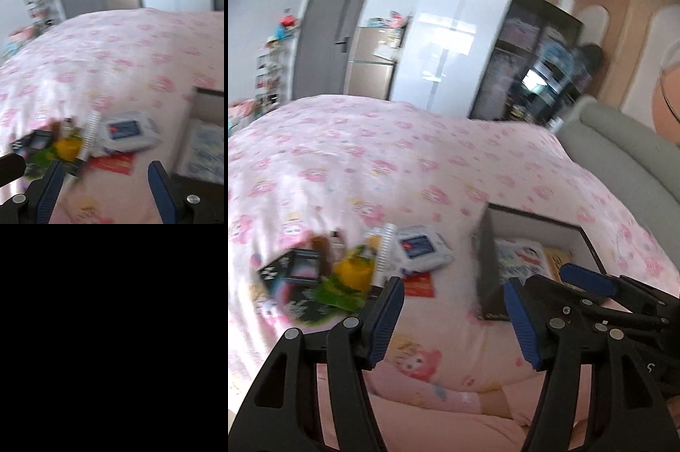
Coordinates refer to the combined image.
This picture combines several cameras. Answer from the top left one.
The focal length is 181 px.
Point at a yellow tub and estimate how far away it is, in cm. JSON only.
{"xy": [67, 147], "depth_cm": 38.7}
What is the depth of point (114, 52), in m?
0.74
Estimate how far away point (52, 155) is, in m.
0.39
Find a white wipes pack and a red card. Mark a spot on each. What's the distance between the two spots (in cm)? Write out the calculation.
White wipes pack: pixel (129, 131), depth ≈ 39.3 cm
Red card: pixel (113, 162), depth ≈ 38.0 cm
Offset in the image plane ≈ 7.4 cm
Depth offset = 39.3 - 38.0 = 1.3 cm
Distance = √(offset in the image plane² + depth offset²) = √(7.4² + 1.3²) = 7.5 cm
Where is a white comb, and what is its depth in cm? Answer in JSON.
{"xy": [91, 131], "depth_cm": 39.4}
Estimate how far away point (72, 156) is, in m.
0.38
